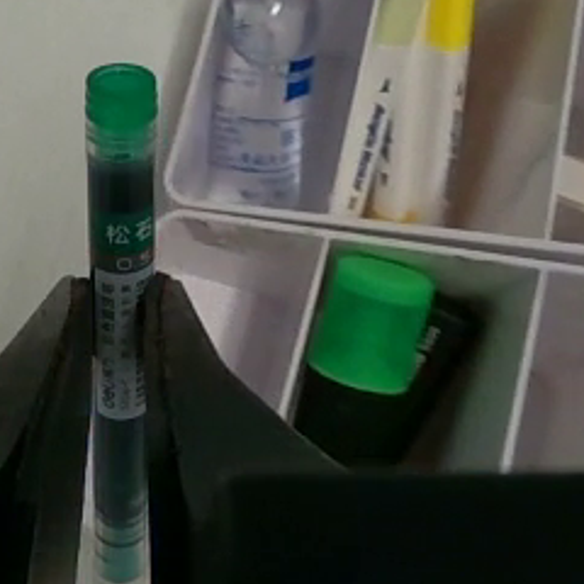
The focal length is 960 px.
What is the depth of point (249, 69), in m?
0.295
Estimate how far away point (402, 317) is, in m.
0.245
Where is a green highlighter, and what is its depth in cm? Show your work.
Pixel: (361, 366)
Edges: (307, 351), (417, 372)
Span in pixels = √((417 - 307)² + (372 - 351)²) = 112 px
Physical span ≈ 2.9 cm
Depth = focal length · physical span / span in pixels = 960 · 2.9 / 112 = 24.9 cm
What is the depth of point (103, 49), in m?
0.371
